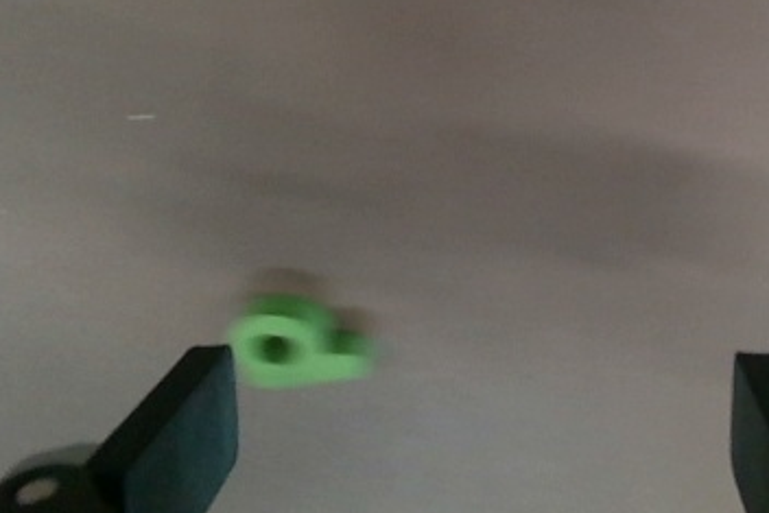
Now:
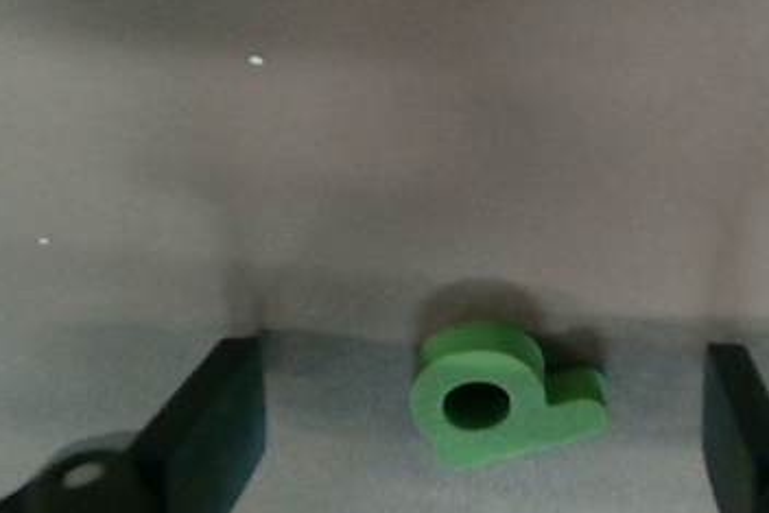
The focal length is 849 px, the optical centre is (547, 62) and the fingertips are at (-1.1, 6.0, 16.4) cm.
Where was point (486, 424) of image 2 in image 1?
[284, 361]
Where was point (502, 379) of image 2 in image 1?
[293, 334]
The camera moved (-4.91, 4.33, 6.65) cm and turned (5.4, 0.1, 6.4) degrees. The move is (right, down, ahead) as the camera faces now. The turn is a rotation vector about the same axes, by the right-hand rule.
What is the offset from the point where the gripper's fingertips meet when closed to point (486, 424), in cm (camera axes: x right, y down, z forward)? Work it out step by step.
In image 1: (284, 361)
Lens distortion: small
With the camera's turn undone = (284, 361) rotated by (-5.4, -0.1, -6.4) degrees = (313, 484)
Shift in x = 313 − 486 = -173 px
Pixels from centre = 313 − 547 = -234 px
Depth = (focal length × move right − pixels from centre × move ahead) ÷ shift = (849 × (-4.91) − (-234) × 6.65) ÷ (-173) = (-4168.59 − (-1556.1)) ÷ (-173) = -2612.49 ÷ (-173) = 15.1 cm
Right of the camera = (x − centre x) × depth ÷ focal length = (486 − 547) × 15.1 ÷ 849 = -1.1 cm
Down from the camera = (y − centre y) × depth ÷ focal length = (424 − 62) × 15.1 ÷ 849 = 6.4 cm
Offset = (right, down, depth) − fingertips = (-1.1, 6.4, 15.1) − (-1.1, 6.0, 16.4) = (0.0, 0.4, -1.3) cm
If I closed now, would that point be between the fingertips? yes
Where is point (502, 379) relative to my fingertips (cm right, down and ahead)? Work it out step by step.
In image 1: (293, 334)
Lens distortion: small
With the camera's turn undone = (293, 334) rotated by (-5.4, -0.1, -6.4) degrees = (320, 453)
Shift in x = 320 − 502 = -182 px
Pixels from centre = 320 − 547 = -227 px
Depth = (focal length × move right − pixels from centre × move ahead) ÷ shift = (849 × (-4.91) − (-227) × 6.65) ÷ (-182) = (-4168.59 − (-1509.55)) ÷ (-182) = -2659.04 ÷ (-182) = 14.6 cm
Right of the camera = (x − centre x) × depth ÷ focal length = (502 − 547) × 14.6 ÷ 849 = -0.8 cm
Down from the camera = (y − centre y) × depth ÷ focal length = (379 − 62) × 14.6 ÷ 849 = 5.5 cm
Offset = (right, down, depth) − fingertips = (-0.8, 5.5, 14.6) − (-1.1, 6.0, 16.4) = (0.3, -0.5, -1.8) cm
If I closed now, would that point be between the fingertips? yes
